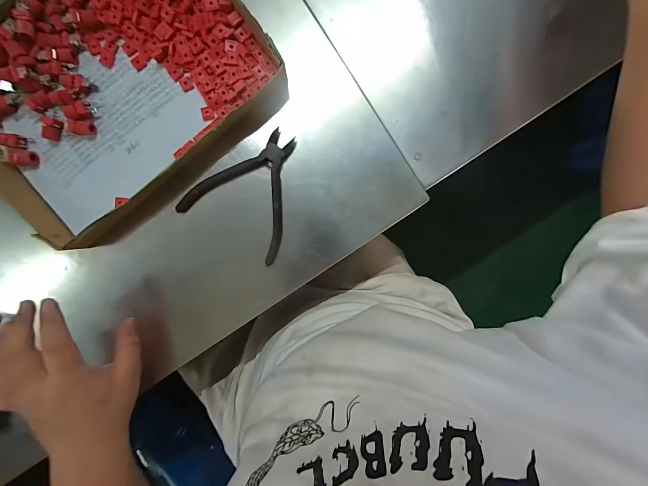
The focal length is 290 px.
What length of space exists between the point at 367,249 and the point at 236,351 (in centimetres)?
27.9

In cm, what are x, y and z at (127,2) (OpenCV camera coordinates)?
(-21.0, -25.7, 30.7)

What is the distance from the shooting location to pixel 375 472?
0.687 ft

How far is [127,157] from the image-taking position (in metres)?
0.33

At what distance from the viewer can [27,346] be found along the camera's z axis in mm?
254

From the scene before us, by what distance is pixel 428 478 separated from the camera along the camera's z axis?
0.19 metres

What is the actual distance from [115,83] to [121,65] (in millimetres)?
21

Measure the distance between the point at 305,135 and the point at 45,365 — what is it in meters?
0.33

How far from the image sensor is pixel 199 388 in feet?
1.63

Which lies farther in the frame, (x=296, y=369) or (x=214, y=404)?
(x=214, y=404)

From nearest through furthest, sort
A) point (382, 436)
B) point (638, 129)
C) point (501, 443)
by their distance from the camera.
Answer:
1. point (501, 443)
2. point (382, 436)
3. point (638, 129)

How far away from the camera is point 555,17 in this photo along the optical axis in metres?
0.35

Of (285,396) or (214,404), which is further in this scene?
(214,404)

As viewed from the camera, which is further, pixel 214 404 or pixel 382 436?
pixel 214 404

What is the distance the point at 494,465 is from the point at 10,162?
516 millimetres

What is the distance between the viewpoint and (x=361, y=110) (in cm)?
33.5

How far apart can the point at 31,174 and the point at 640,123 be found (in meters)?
0.63

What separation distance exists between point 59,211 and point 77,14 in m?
0.21

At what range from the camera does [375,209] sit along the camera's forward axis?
0.34 metres

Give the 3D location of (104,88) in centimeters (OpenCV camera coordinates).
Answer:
(-24.6, -17.3, 32.1)

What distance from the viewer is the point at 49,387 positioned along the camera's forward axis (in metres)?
0.26

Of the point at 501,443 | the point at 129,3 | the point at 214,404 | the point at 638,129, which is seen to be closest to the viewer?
the point at 501,443

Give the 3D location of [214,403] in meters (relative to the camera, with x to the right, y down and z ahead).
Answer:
(-0.184, 0.268, 0.483)
